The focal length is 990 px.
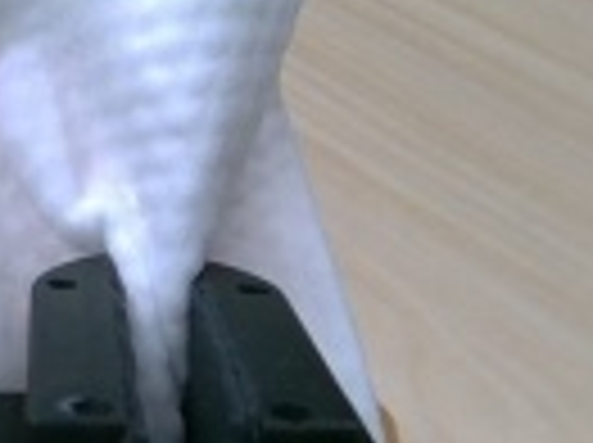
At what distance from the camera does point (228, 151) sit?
104mm

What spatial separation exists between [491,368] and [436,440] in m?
0.024

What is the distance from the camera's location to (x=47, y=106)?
4.06 inches

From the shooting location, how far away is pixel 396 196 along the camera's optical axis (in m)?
0.277

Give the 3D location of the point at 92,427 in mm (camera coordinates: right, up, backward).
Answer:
(-15, -15, -70)

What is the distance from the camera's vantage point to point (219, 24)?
0.102 meters

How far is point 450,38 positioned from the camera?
327mm

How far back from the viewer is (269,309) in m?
0.095

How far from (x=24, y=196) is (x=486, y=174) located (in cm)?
19.7

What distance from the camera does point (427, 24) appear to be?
332 millimetres

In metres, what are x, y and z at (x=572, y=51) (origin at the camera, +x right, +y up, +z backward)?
(0.078, 0.050, -0.324)

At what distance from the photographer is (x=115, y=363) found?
80 millimetres

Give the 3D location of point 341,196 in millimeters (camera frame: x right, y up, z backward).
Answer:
(10, 6, -276)

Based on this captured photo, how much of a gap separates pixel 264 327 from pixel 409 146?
20.5 centimetres

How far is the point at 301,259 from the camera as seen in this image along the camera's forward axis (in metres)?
0.129

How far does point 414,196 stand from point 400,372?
0.058m
